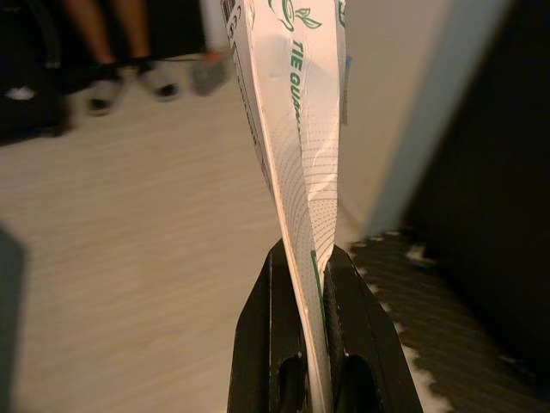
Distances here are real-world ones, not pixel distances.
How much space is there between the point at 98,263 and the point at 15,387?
1.047ft

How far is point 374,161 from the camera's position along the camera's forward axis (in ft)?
2.698

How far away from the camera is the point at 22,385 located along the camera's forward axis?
80.3 cm

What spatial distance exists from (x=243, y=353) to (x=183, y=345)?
0.846 metres

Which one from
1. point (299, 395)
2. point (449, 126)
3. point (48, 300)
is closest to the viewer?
point (299, 395)

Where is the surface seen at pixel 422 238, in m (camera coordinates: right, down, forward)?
(0.387, 0.088, 0.916)

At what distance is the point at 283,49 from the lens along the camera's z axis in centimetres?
10.0

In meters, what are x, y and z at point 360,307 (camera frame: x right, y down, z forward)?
(0.017, 0.021, 0.072)

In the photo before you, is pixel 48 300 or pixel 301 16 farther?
pixel 48 300

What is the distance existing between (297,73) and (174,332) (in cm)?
85.4

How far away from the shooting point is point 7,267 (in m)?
0.852

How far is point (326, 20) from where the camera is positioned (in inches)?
4.39

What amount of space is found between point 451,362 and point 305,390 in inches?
35.44

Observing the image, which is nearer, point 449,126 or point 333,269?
point 333,269

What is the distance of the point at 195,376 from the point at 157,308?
194 millimetres

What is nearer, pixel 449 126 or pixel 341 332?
pixel 341 332

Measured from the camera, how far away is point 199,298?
888mm

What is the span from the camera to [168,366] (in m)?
0.805

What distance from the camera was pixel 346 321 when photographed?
0.069 meters

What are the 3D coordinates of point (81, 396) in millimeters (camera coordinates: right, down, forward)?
(-444, 435, 795)

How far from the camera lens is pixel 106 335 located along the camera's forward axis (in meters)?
0.854

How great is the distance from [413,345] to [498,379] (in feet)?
0.642

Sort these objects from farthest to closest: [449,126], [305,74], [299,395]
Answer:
[449,126]
[305,74]
[299,395]
